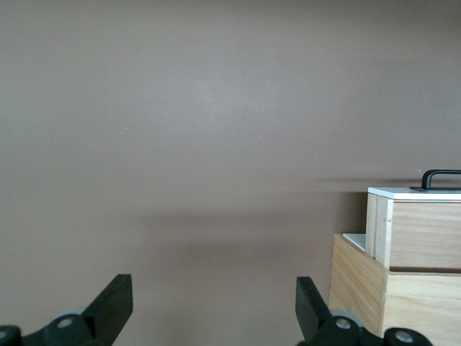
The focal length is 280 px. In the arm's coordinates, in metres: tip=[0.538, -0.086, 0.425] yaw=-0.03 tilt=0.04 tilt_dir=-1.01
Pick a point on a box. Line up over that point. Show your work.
Box: at (421, 302)
Going straight down, the gripper lands at: (223, 180)
Error right in the image ≈ 0.292 m
Error up in the image ≈ -0.159 m
Image right, in the arm's axes = (cos(yaw), sin(yaw)) = (cos(-0.03), sin(-0.03)) = (1.000, -0.030)
Image up, in the arm's axes = (-sin(yaw), cos(yaw)) = (0.030, 1.000)
Move = error right × image right + error up × image up = 0.292 × (1.000, -0.030) + (-0.159) × (0.030, 1.000) = (0.287, -0.168) m
Target = tip + move = (0.538, -0.086) + (0.287, -0.168) = (0.825, -0.254) m
Distance to move = √(0.287² + (-0.168)²) = 0.333 m
Lined up to begin with (within 0.02 m)? 0.333 ≥ 0.02, so no
